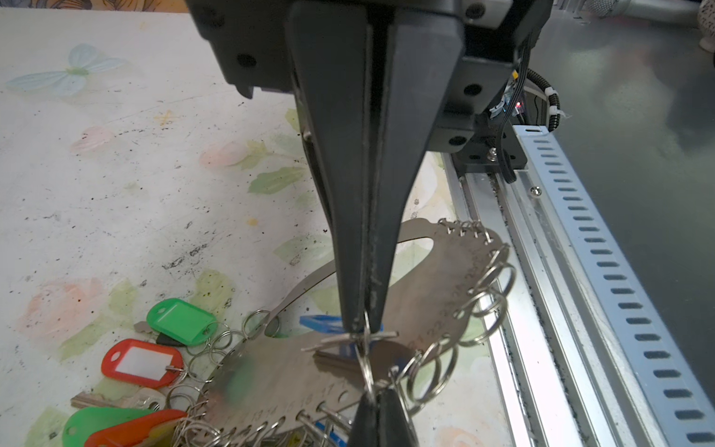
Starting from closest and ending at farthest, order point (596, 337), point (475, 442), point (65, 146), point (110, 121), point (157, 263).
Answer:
point (475, 442) < point (596, 337) < point (157, 263) < point (65, 146) < point (110, 121)

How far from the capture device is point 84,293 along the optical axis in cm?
23.0

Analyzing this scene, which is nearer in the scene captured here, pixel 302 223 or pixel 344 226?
pixel 344 226

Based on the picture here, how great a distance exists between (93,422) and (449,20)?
0.773ft

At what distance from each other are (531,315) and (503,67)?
173 mm

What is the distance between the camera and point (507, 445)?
0.17 metres

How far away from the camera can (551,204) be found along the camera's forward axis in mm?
275

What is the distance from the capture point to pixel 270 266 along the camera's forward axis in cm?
24.0

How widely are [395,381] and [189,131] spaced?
1.088 ft

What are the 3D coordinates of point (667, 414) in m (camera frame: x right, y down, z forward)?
(0.187, 0.107, 0.176)

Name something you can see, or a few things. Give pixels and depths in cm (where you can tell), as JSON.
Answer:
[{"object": "table", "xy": [87, 191], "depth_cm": 28.7}, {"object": "keyring", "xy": [277, 373]}]

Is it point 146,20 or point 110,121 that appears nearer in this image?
point 110,121

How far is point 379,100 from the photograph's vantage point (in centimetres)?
8.5

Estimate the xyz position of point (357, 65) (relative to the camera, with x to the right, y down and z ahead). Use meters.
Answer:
(0.000, -0.036, 0.079)

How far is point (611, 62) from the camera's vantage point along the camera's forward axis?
42.7cm

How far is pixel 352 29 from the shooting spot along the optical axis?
3.08 inches

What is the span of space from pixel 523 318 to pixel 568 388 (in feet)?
0.15

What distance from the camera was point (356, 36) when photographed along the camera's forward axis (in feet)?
0.26
